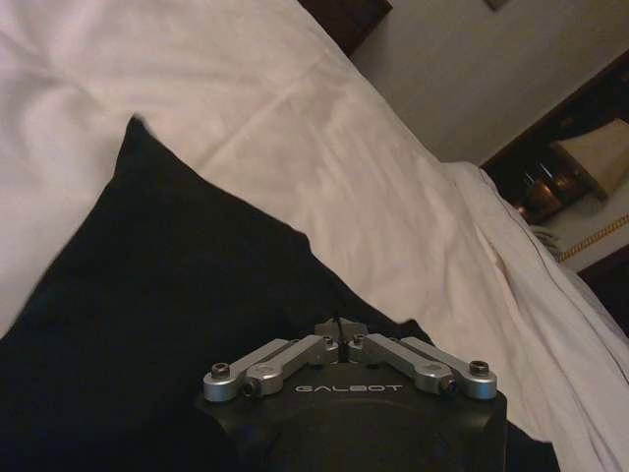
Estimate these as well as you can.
[request] Looking at this photo, what's the depth of point (x=155, y=156) (inches)? Use a full sentence.
[reply] From the viewpoint of this photo, point (x=155, y=156) is 11.2in away.
[request] Looking at this photo, what's the depth of point (x=582, y=339) (inches)? Use a full sentence.
[reply] From the viewpoint of this photo, point (x=582, y=339) is 29.0in away.
[request] Looking at this photo, what's the depth of point (x=577, y=233) (inches)? Use a full sentence.
[reply] From the viewpoint of this photo, point (x=577, y=233) is 87.1in away.
[request] Looking at this photo, what's the depth of point (x=471, y=112) (inches)? Use a full sentence.
[reply] From the viewpoint of this photo, point (x=471, y=112) is 129.4in away.
[request] Looking at this photo, what's the depth of point (x=325, y=81) (inches)? Use a full sentence.
[reply] From the viewpoint of this photo, point (x=325, y=81) is 32.7in away.
[request] Looking at this photo, what's the depth of point (x=524, y=129) (inches)? Use a full sentence.
[reply] From the viewpoint of this photo, point (x=524, y=129) is 130.2in away.
